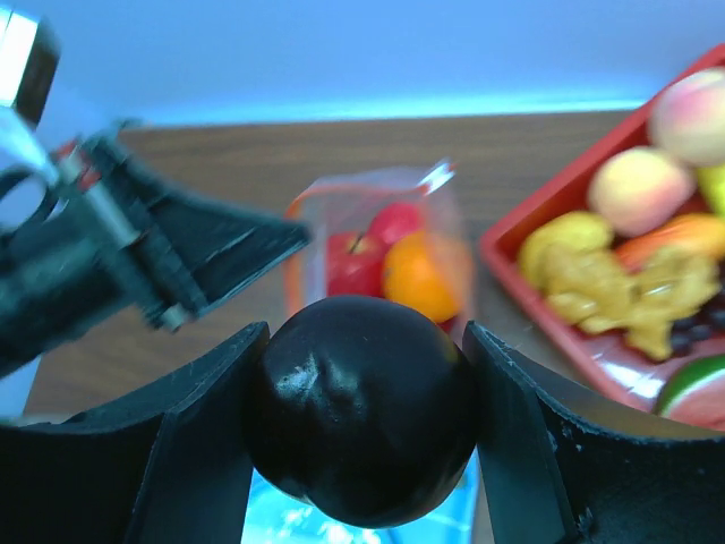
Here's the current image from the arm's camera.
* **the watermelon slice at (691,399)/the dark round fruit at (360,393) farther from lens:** The watermelon slice.
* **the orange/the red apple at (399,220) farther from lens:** The red apple.
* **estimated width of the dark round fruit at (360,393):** 0.060 m.
